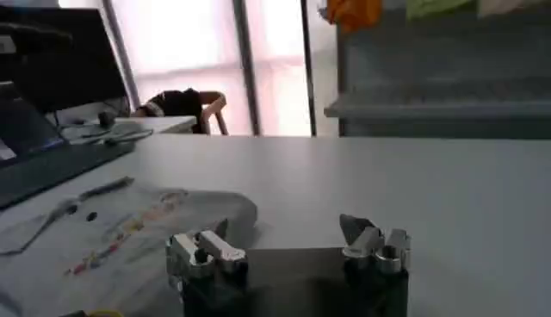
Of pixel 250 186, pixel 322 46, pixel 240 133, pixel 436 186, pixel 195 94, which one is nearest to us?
pixel 436 186

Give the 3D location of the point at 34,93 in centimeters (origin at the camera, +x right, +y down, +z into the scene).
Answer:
(-80.6, -23.1, 92.7)

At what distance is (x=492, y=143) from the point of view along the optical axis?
47.4 cm

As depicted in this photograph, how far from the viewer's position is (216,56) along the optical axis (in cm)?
199.9

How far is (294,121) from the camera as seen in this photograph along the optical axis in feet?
6.21

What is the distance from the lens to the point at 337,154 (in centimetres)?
51.9

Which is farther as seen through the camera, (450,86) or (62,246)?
(450,86)

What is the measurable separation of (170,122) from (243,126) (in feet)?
3.77

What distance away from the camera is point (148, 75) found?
2.36 metres

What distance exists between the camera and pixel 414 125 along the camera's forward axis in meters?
1.34

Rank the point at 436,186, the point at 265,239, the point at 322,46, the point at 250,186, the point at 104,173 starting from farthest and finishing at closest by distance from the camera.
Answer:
the point at 322,46 > the point at 104,173 > the point at 250,186 > the point at 436,186 > the point at 265,239

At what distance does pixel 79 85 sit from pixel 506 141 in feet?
4.12

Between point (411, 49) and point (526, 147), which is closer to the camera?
point (526, 147)

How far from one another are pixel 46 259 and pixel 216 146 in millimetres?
400

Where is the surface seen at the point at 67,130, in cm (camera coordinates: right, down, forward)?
(-74.3, -11.7, 99.1)

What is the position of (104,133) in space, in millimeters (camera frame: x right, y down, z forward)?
(-585, -103, 950)

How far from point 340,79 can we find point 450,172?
1.12m

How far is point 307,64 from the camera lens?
101.4 centimetres

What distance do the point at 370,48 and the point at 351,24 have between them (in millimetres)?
389

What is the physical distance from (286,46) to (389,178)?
4.950 feet

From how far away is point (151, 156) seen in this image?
2.145 ft

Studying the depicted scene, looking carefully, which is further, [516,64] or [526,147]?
[516,64]

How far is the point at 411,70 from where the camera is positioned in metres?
1.29
